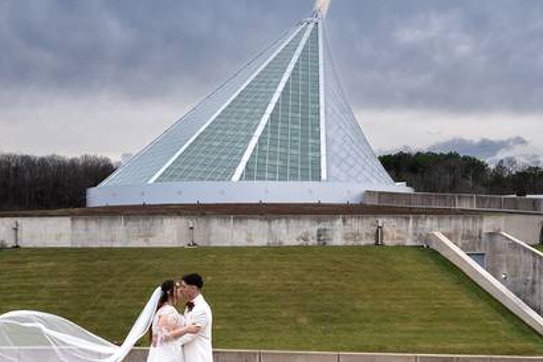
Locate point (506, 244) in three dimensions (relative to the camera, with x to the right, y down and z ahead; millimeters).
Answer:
(7628, 2069, 24862)

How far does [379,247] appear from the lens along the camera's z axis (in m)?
25.0

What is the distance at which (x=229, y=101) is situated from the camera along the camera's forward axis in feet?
154

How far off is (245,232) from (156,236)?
9.57 ft

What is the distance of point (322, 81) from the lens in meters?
49.4

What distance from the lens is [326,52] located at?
5423 centimetres

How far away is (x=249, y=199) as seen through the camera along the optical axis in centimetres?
3734

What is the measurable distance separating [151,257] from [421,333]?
31.1ft

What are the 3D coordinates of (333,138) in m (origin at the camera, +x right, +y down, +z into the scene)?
(3.47, -2.31, 43.98)

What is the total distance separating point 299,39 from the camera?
2175 inches

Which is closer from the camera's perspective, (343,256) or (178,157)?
(343,256)

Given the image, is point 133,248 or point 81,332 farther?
point 133,248

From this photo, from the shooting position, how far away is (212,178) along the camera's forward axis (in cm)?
3832

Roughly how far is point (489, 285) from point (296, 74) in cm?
3060

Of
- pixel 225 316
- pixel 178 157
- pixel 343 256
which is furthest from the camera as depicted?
pixel 178 157

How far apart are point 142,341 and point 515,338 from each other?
875 centimetres

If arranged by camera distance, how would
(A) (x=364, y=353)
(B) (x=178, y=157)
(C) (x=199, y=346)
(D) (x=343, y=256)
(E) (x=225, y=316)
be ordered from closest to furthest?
1. (C) (x=199, y=346)
2. (A) (x=364, y=353)
3. (E) (x=225, y=316)
4. (D) (x=343, y=256)
5. (B) (x=178, y=157)

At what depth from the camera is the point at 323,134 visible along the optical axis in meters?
43.5

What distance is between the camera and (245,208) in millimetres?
35851

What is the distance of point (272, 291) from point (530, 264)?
8612 millimetres

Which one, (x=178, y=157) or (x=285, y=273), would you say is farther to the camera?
(x=178, y=157)

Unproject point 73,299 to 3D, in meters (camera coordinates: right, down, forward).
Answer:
(-5.32, 3.18, 20.73)

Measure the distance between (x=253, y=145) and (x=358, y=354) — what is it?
85.3ft
